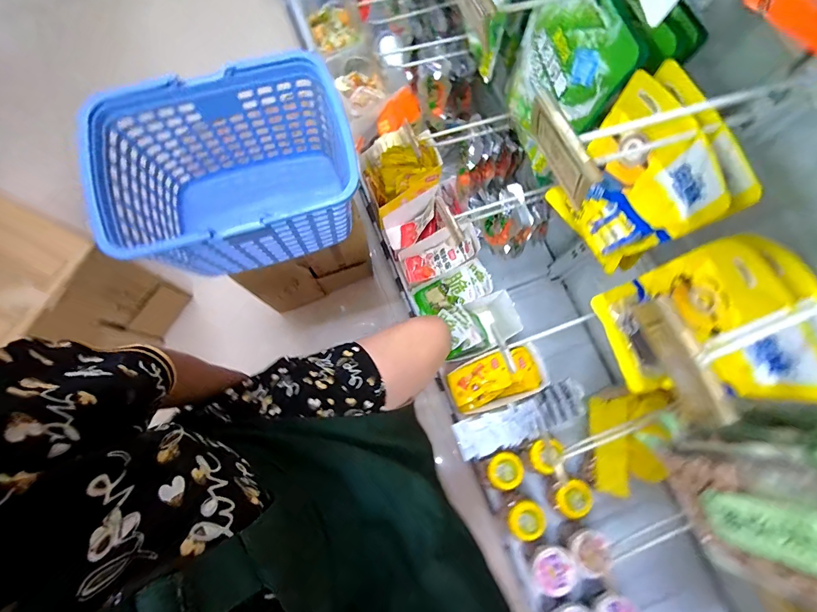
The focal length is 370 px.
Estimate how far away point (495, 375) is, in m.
0.81
